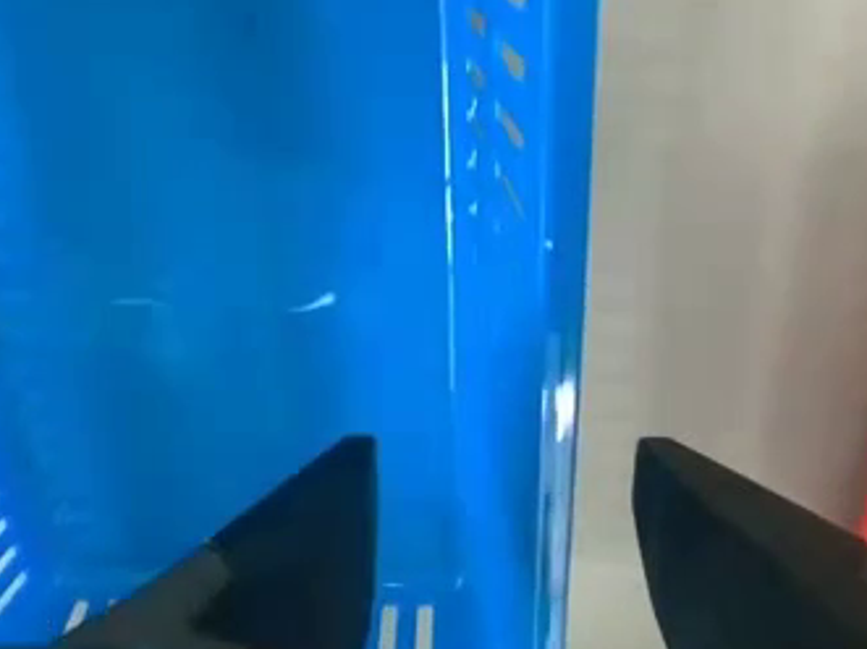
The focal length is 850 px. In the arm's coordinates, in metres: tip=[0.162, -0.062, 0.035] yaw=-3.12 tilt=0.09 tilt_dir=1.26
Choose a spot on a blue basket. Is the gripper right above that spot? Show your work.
Blue basket: at (85, 239)
Going straight down, the gripper lands at: (502, 380)
Error right in the picture: about -0.073 m
Error up in the picture: about 0.016 m
Picture right, in the arm's axes = (cos(yaw), sin(yaw)) = (cos(-3.12), sin(-3.12)) = (-1.000, -0.022)
Picture up, in the arm's axes = (-sin(yaw), cos(yaw)) = (0.022, -1.000)
Move = error right * picture right + error up * picture up = -0.073 * (-1.000, -0.022) + 0.016 * (0.022, -1.000) = (0.073, -0.014) m
Goal = tip + move = (0.162, -0.062) + (0.073, -0.014) = (0.235, -0.076) m
Length of the move = sqrt(0.073^2 + (-0.014)^2) = 0.074 m
Lined up (within 0.02 m)? 0.074 >= 0.02, so no
